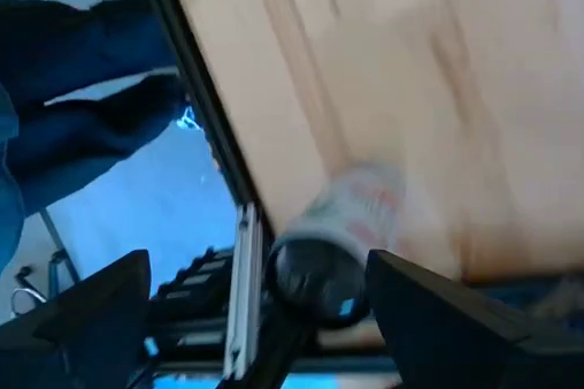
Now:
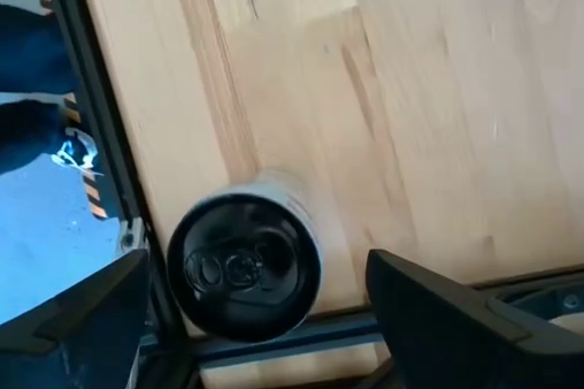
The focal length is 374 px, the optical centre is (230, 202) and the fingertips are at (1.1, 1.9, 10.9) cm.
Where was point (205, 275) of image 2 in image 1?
[291, 283]
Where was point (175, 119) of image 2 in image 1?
[273, 118]
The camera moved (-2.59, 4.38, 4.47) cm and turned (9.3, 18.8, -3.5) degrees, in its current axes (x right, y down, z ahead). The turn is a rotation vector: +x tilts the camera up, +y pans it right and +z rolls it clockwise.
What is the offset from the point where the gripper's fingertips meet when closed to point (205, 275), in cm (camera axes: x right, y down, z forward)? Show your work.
In image 1: (291, 283)
Lens distortion: small
Without the rotation = (291, 283) rotated by (-9.3, -18.8, 3.5) degrees = (160, 350)
Parallax in y = 350 - 275 = 75 px
Pixels from centre = 350 - 202 = 148 px
Depth = (focal length * move down - pixels from centre * move ahead) / parallax = (374 * 4.38 - 148 * 4.47) / 75 = (1638.12 - 661.56) / 75 = 976.56 / 75 = 13.0 cm
Right of the camera = (x - centre x) * depth / focal length = (205 - 230) * 13.0 / 374 = -0.9 cm
Down from the camera = (y - centre y) * depth / focal length = (275 - 202) * 13.0 / 374 = 2.5 cm
Offset = (right, down, depth) - fingertips = (-0.9, 2.5, 13.0) - (1.1, 1.9, 10.9) = (-2.0, 0.6, 2.1) cm
Is that point where the fingertips would close? no
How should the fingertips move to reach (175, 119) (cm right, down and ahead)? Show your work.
In image 1: (273, 118)
Lens distortion: small
Without the rotation = (273, 118) rotated by (-9.3, -18.8, 3.5) degrees = (152, 179)
Parallax in y = 179 - 119 = 60 px
Pixels from centre = 179 - 202 = -23 px
Depth = (focal length * move down - pixels from centre * move ahead) / parallax = (374 * 4.38 - (-23) * 4.47) / 60 = (1638.12 - (-102.81)) / 60 = 1740.93 / 60 = 29.0 cm
Right of the camera = (x - centre x) * depth / focal length = (175 - 230) * 29.0 / 374 = -4.3 cm
Down from the camera = (y - centre y) * depth / focal length = (119 - 202) * 29.0 / 374 = -6.4 cm
Offset = (right, down, depth) - fingertips = (-4.3, -6.4, 29.0) - (1.1, 1.9, 10.9) = (-5.4, -8.3, 18.1) cm
Is that point where the fingertips would close? no
